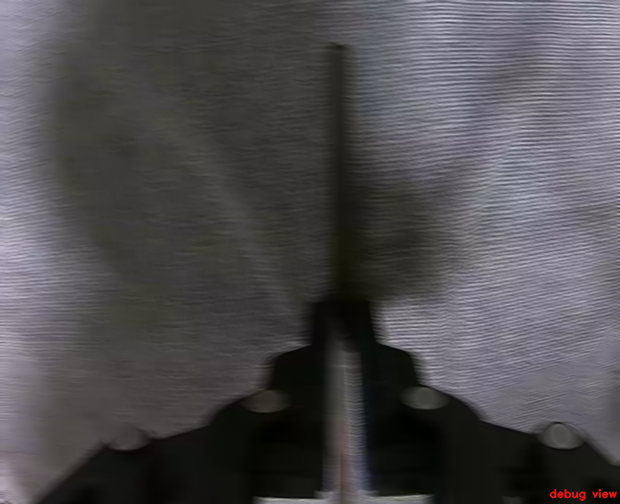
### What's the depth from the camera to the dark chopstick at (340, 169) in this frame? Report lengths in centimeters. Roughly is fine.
13

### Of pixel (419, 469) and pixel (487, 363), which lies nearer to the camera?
pixel (419, 469)

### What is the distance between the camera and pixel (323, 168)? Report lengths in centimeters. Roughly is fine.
13

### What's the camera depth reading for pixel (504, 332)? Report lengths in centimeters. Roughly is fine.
15

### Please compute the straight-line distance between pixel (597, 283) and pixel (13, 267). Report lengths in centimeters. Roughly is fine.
22

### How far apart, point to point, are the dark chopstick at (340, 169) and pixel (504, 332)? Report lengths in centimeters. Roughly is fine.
8

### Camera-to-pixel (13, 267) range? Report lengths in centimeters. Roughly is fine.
14

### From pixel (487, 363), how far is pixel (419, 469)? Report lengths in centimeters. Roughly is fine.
9

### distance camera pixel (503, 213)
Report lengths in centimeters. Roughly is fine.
13

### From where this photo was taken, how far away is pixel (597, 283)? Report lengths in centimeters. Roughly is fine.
14

